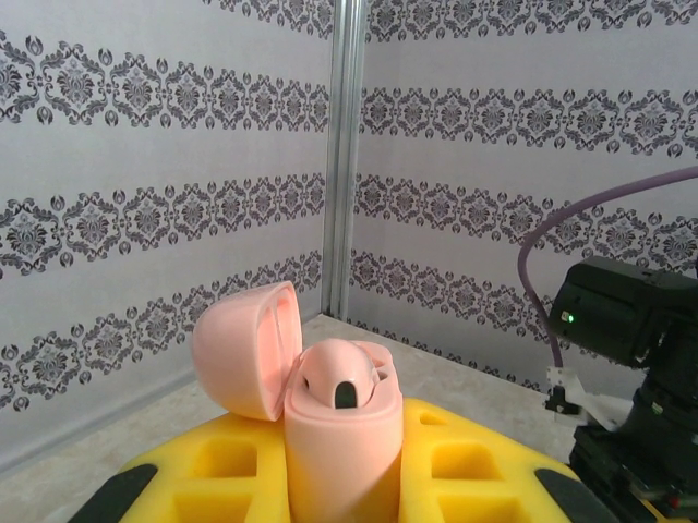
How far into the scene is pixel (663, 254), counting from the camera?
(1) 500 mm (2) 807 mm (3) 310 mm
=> (1)
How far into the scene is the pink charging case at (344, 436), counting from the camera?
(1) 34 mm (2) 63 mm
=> (2)
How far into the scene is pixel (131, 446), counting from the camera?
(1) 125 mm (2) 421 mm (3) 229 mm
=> (2)
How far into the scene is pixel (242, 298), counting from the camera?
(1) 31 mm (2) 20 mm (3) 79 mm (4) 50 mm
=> (3)
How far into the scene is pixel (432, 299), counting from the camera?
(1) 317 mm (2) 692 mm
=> (2)
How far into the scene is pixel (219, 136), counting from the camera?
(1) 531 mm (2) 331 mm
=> (1)
